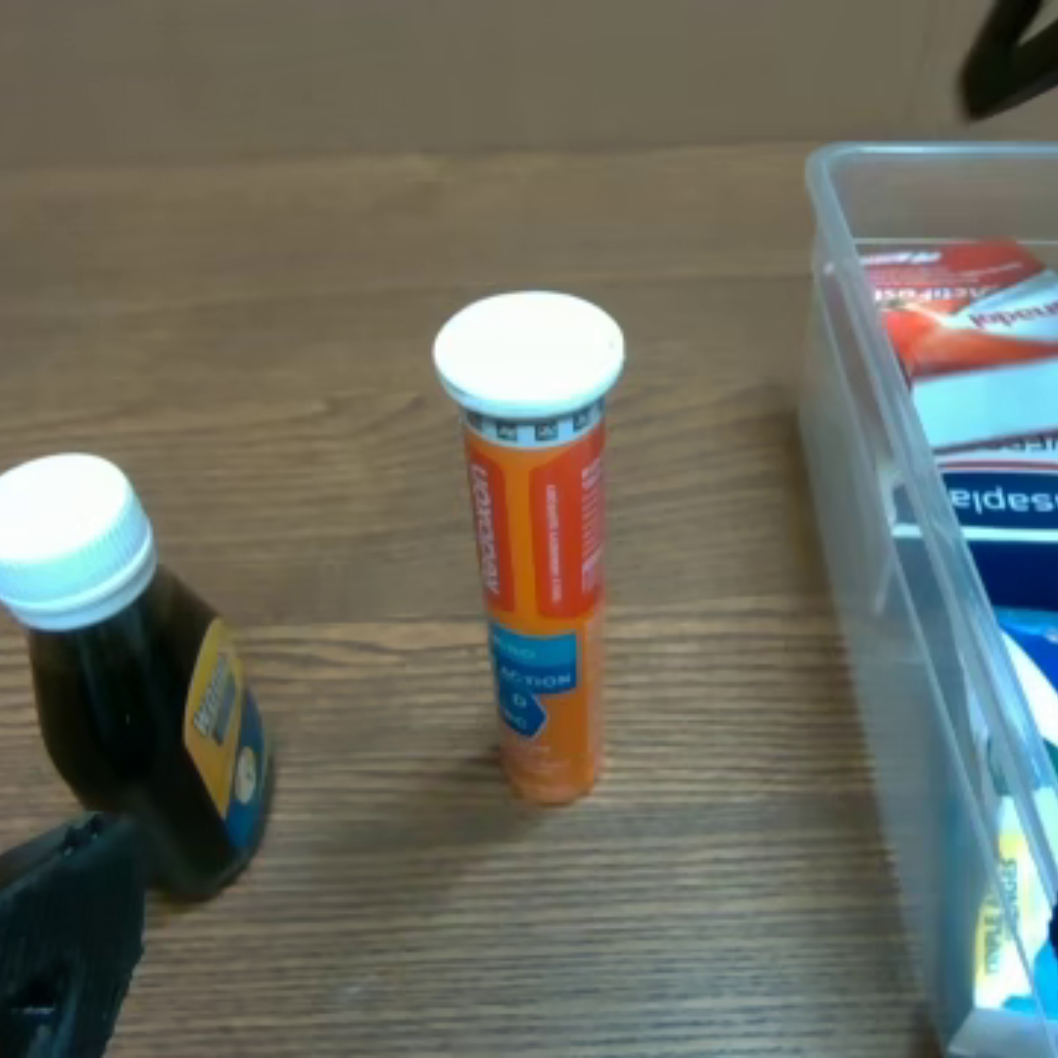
Operator: Does dragging the dark bottle at <139, 680> leftward take it away from the middle of the image?
Robot: yes
Operator: Where should a text box go to avoid covering the dark bottle at <139, 680>, right or left?
Robot: right
